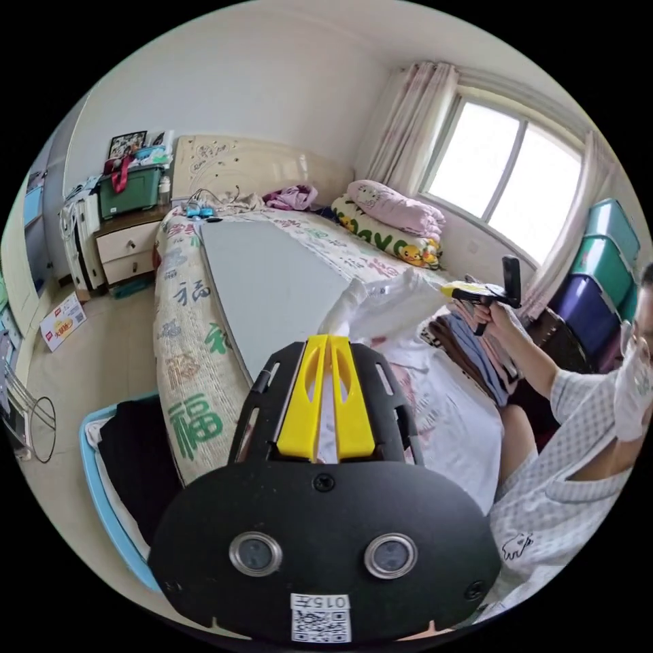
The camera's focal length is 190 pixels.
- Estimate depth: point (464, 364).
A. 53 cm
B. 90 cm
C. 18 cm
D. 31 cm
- A
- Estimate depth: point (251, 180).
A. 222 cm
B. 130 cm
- B
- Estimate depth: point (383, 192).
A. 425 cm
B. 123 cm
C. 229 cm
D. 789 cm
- B
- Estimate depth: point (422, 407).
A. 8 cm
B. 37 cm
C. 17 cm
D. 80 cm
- B
